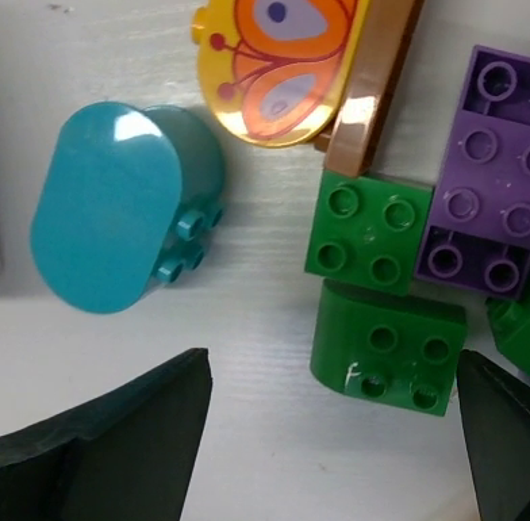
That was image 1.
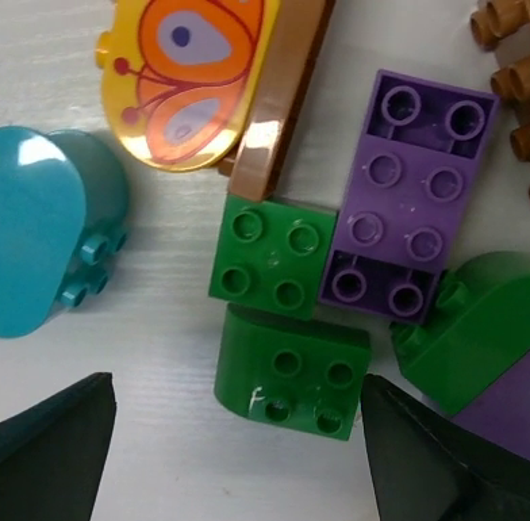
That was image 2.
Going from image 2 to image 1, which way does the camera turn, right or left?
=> left
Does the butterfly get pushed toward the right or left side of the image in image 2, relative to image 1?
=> left
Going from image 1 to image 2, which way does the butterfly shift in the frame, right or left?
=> left
